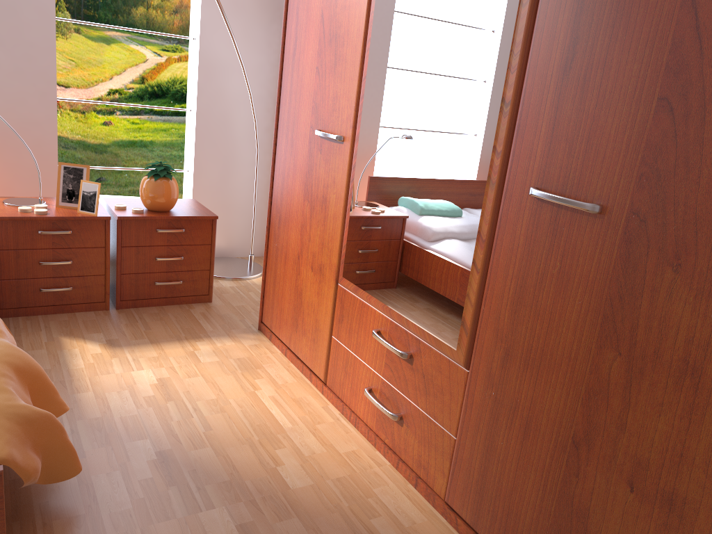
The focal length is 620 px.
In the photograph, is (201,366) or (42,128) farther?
(42,128)

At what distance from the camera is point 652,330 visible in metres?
1.11

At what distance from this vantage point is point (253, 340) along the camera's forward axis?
2600 millimetres

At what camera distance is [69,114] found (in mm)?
4826

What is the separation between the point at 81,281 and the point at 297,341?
1004 mm

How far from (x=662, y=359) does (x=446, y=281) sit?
60cm

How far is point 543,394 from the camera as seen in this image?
52.5 inches

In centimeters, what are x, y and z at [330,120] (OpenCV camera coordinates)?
(-9, -49, 208)

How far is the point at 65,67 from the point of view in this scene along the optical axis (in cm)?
472

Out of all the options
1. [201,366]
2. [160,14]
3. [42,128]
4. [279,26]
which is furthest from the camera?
[160,14]

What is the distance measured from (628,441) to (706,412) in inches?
6.7

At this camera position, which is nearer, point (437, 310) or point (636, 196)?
point (636, 196)

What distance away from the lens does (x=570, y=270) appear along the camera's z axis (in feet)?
4.13

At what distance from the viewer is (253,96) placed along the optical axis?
3.48m

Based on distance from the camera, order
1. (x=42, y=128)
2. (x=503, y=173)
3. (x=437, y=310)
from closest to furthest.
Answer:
(x=503, y=173), (x=437, y=310), (x=42, y=128)

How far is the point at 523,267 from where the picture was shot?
4.49 feet

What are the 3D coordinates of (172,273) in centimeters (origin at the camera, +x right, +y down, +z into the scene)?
(-84, 3, 282)

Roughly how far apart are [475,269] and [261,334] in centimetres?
139

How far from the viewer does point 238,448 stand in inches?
72.5

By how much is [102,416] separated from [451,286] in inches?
45.9

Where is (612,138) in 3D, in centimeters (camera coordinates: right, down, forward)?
(48, -24, 116)

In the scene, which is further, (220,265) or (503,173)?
(220,265)

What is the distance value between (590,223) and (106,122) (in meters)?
4.58
